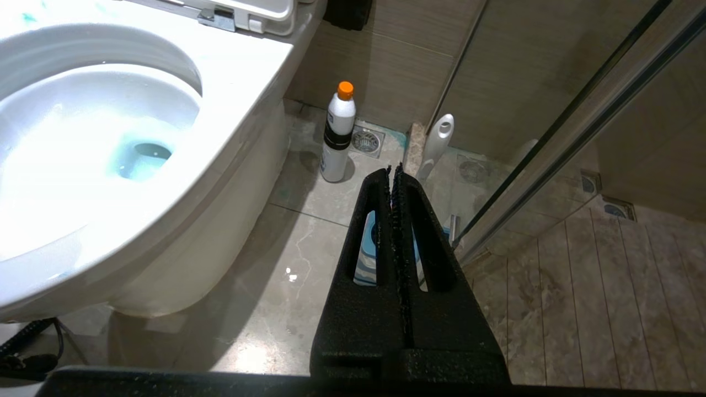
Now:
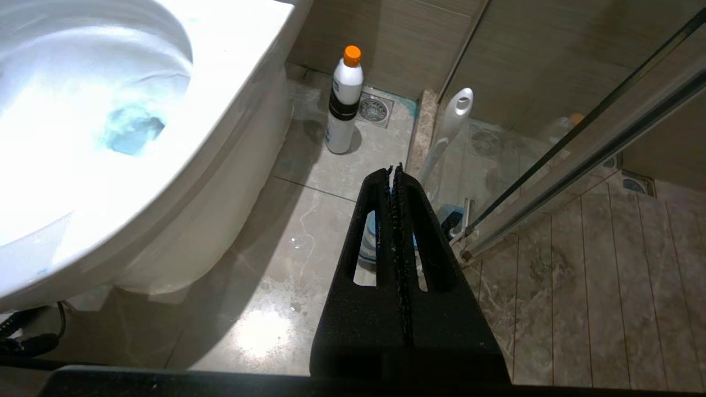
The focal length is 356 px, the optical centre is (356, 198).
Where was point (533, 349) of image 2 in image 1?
[526, 369]
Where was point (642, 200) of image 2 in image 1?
[623, 224]
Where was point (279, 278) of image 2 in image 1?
[276, 301]
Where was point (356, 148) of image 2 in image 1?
[349, 176]
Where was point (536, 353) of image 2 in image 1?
[530, 373]
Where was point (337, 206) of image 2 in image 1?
[331, 231]
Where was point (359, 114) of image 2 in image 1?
[353, 146]
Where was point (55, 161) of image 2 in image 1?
[68, 185]
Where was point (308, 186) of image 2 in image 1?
[303, 213]
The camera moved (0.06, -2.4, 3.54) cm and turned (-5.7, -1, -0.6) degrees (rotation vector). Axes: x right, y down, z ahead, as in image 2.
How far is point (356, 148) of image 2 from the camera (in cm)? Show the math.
In image 1: (349, 176)
Lens distortion: small
Corrected for the turn = (349, 176) rotated by (5.7, 1, 0.6) degrees = (356, 140)
Shift in y = 140 - 148 = -8 px, too small to triangulate
Depth by eye ≈ 89.4 cm
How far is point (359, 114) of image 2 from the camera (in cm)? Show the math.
In image 1: (353, 146)
Lens distortion: small
Corrected for the turn = (353, 146) rotated by (5.7, 1, 0.6) degrees = (360, 109)
Shift in y = 109 - 114 = -5 px, too small to triangulate
Depth by eye ≈ 94.3 cm
